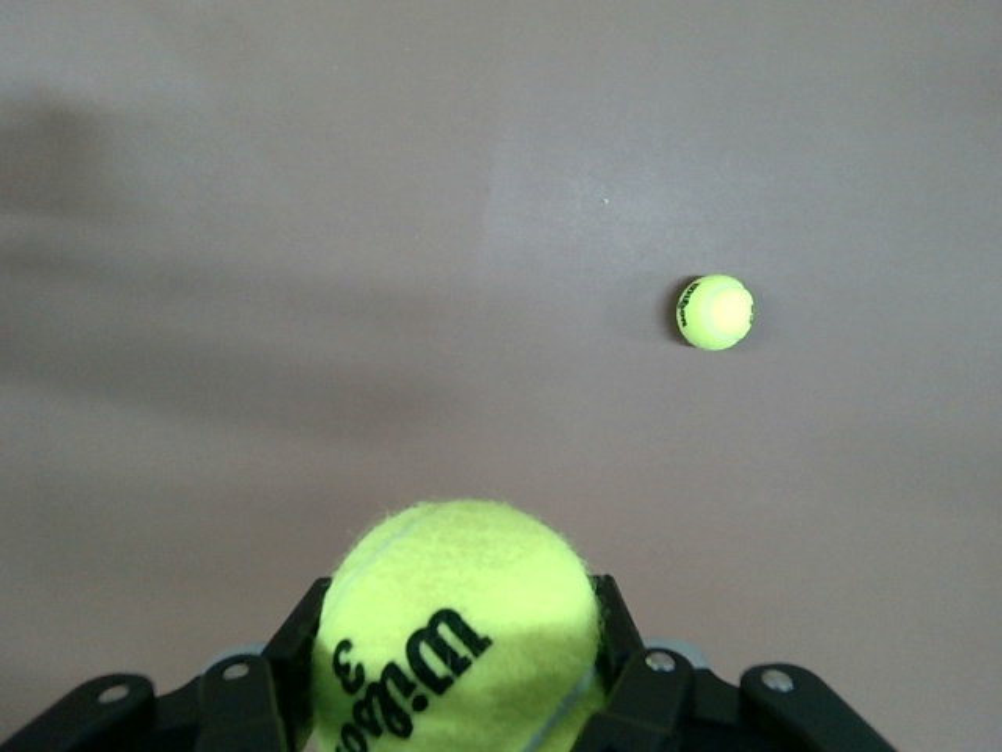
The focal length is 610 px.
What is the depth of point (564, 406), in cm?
61.2
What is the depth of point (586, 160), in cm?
56.4
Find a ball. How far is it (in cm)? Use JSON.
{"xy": [461, 633], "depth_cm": 10.9}
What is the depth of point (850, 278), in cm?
58.5
